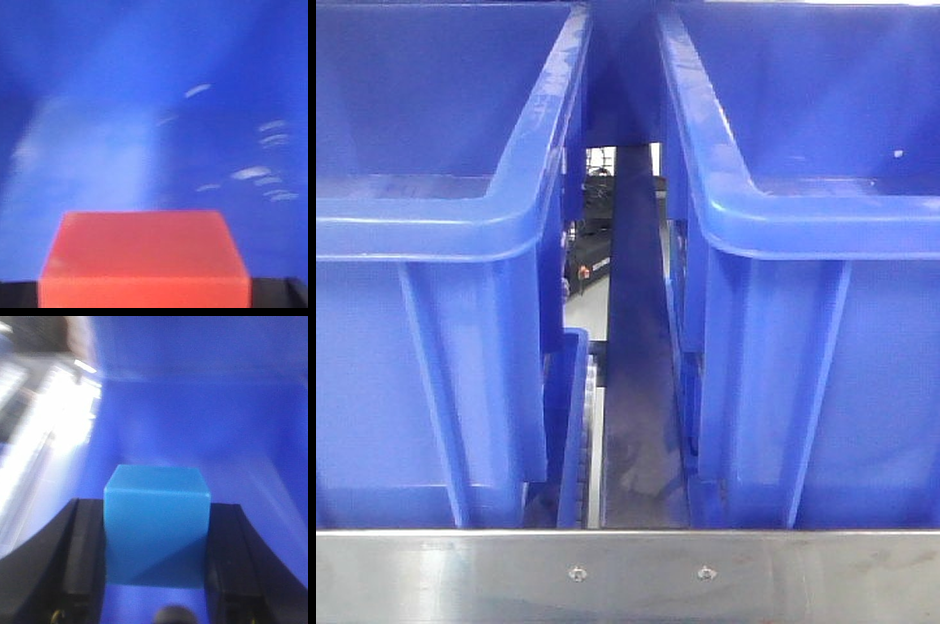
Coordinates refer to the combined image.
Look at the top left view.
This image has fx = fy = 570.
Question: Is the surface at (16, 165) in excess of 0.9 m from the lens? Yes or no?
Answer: no

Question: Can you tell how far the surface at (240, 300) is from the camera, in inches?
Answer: 4 in

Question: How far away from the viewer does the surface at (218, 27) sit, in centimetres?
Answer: 52 cm

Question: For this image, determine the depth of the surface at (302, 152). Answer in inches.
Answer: 18 in

